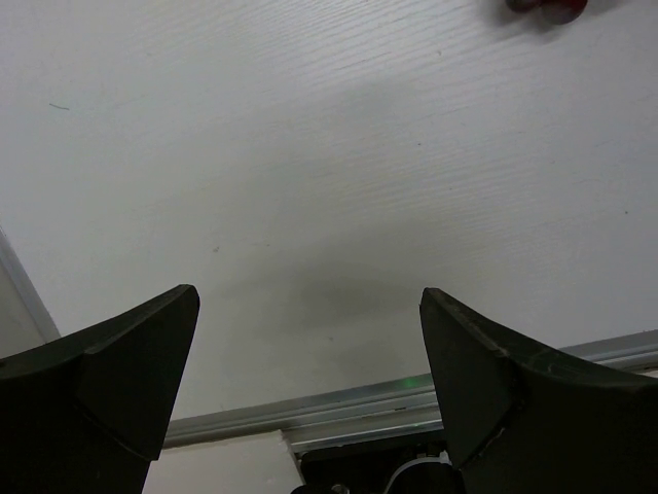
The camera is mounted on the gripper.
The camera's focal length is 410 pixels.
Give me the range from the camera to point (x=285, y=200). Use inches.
About 10.4 inches.
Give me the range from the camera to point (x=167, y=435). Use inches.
About 13.6 inches.
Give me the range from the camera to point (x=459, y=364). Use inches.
About 4.2 inches.
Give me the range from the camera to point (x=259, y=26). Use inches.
About 9.2 inches.
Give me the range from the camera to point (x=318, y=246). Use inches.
About 10.8 inches.
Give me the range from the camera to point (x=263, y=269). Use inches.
About 11.1 inches.
